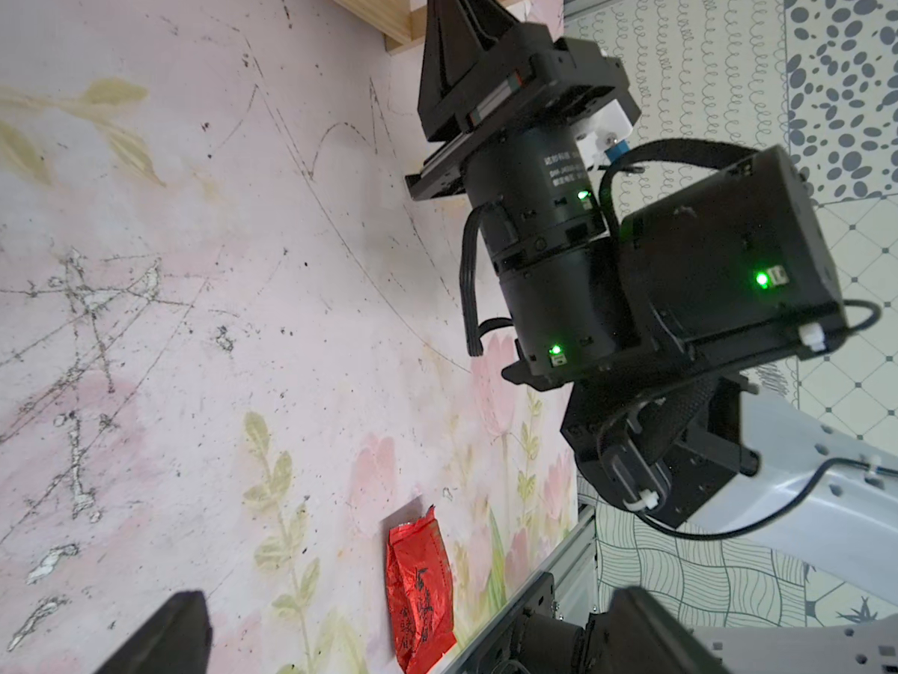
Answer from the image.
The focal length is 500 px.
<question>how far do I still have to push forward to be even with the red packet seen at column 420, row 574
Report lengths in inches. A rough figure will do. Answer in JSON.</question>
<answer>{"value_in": 7}</answer>
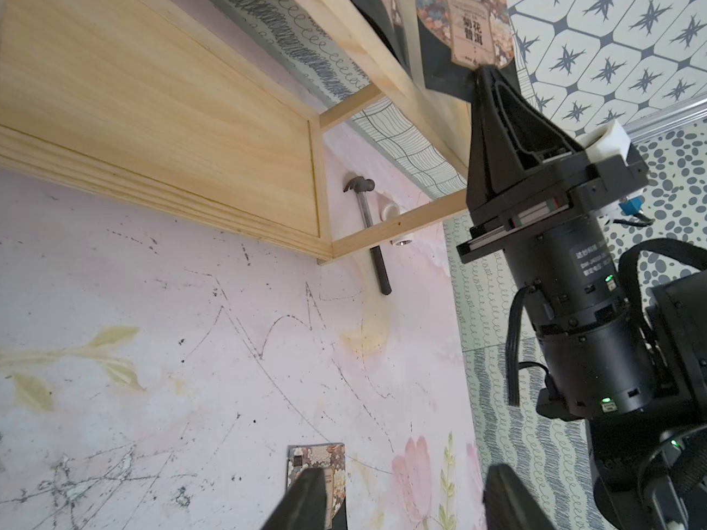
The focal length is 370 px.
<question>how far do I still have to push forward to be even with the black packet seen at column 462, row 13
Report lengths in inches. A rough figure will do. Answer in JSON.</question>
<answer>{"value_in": 8}</answer>
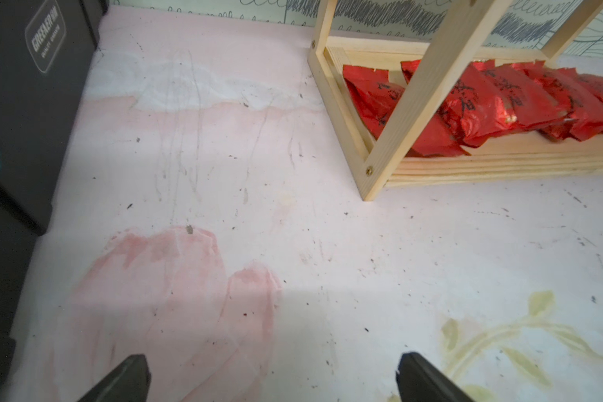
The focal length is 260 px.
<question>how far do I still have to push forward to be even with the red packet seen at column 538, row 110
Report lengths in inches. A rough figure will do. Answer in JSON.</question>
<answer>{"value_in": 6}</answer>
